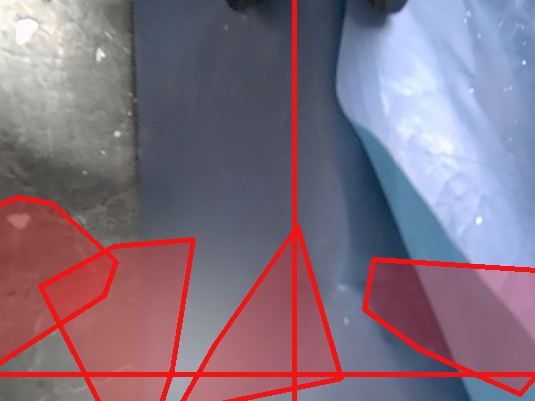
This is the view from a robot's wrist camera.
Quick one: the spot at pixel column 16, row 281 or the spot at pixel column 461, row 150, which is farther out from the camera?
The spot at pixel column 16, row 281
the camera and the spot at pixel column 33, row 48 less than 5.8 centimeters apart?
No
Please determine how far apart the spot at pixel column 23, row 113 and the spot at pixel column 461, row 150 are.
10.2 centimeters
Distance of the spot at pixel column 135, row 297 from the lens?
12.7 centimeters
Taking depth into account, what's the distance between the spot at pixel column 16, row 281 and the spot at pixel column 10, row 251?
0.7 centimeters
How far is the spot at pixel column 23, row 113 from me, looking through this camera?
12.1 centimeters
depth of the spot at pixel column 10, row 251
11.2 centimeters
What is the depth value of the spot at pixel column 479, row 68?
10.3 centimeters
